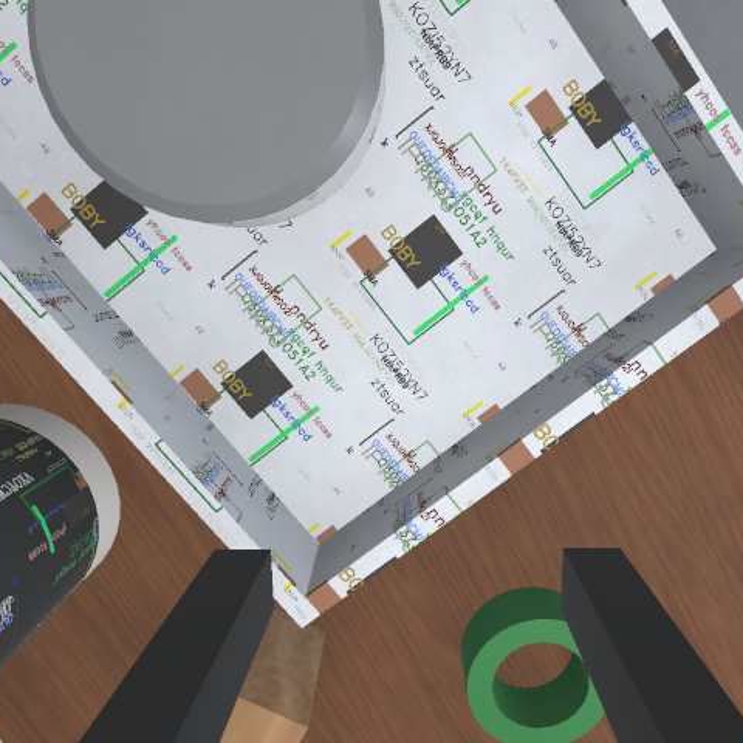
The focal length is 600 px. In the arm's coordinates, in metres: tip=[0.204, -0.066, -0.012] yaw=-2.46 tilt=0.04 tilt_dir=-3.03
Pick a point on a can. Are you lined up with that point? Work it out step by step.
Can: pixel (214, 99)
Going straight down, the gripper lands at: (409, 471)
Gap right in the image ≈ -0.047 m
Gap up in the image ≈ 0.107 m
Image right, in the arm's axes = (cos(yaw), sin(yaw)) = (cos(-2.46), sin(-2.46)) = (-0.777, -0.630)
Image up, in the arm's axes = (-sin(yaw), cos(yaw)) = (0.630, -0.777)
Move = gap right × image right + gap up × image up = -0.047 × (-0.777, -0.630) + 0.107 × (0.630, -0.777) = (0.104, -0.054) m
Target = tip + move = (0.204, -0.066) + (0.104, -0.054) = (0.308, -0.120) m
Length of the move = √(0.104² + (-0.054)²) = 0.117 m
Lined up (within 0.02 m)? 0.117 ≥ 0.02, so no
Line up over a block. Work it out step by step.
Block: pixel (277, 684)
Going straight down, the gripper lands at: (409, 471)
Gap right in the image ≈ -0.041 m
Gap up in the image ≈ -0.055 m
Image right, in the arm's axes = (cos(yaw), sin(yaw)) = (cos(-2.46), sin(-2.46)) = (-0.777, -0.630)
Image up, in the arm's axes = (-sin(yaw), cos(yaw)) = (0.630, -0.777)
Move = gap right × image right + gap up × image up = -0.041 × (-0.777, -0.630) + (-0.055) × (0.630, -0.777) = (-0.003, 0.069) m
Target = tip + move = (0.204, -0.066) + (-0.003, 0.069) = (0.201, 0.003) m
Length of the move = √((-0.003)² + 0.069²) = 0.069 m
Already lined up (within 0.02 m)? 0.069 ≥ 0.02, so no
